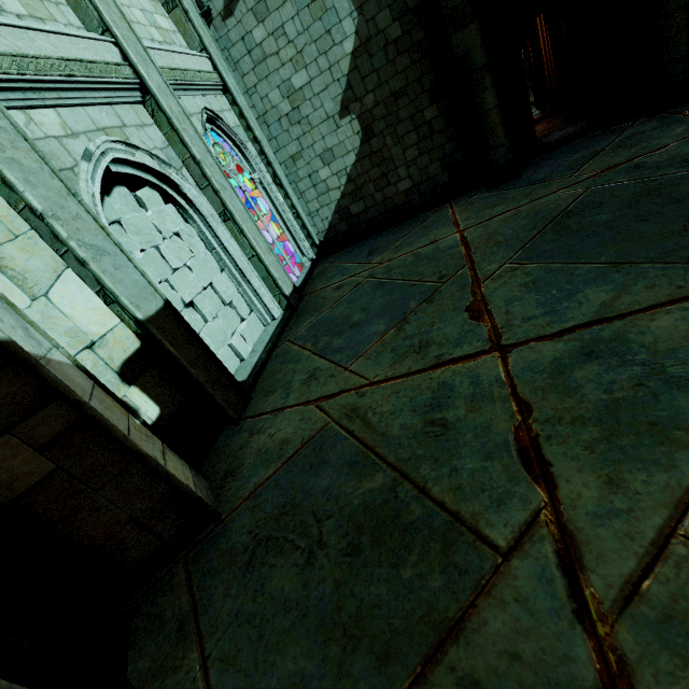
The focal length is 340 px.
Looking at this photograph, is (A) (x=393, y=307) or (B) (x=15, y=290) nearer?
(B) (x=15, y=290)

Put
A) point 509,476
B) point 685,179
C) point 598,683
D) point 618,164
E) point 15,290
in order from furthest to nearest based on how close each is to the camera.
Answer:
point 618,164
point 685,179
point 15,290
point 509,476
point 598,683

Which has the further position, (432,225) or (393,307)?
(432,225)

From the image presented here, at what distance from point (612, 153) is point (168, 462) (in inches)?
354

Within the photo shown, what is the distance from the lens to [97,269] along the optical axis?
13.0 ft

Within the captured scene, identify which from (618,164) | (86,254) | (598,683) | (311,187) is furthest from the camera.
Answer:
(311,187)

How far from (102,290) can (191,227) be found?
114 inches

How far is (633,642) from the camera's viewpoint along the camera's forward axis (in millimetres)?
1766

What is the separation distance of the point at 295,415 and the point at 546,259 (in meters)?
4.10

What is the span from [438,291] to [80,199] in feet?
16.2

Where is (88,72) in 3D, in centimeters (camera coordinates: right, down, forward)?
(-361, -384, 487)

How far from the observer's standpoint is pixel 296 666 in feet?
7.84

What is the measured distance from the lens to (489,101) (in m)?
7.33

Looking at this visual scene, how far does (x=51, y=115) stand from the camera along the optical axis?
14.6 feet

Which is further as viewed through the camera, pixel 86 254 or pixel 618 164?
pixel 618 164

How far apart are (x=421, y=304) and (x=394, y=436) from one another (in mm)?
2580

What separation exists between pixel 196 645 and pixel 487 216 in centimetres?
774

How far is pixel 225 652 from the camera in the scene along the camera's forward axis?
106 inches

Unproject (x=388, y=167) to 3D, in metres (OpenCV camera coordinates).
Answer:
(1.15, -4.65, 9.05)

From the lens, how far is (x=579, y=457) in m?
2.58

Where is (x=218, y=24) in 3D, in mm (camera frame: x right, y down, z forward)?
(-2986, -7561, 8133)

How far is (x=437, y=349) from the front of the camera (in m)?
4.40

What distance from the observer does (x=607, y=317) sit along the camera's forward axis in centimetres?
350
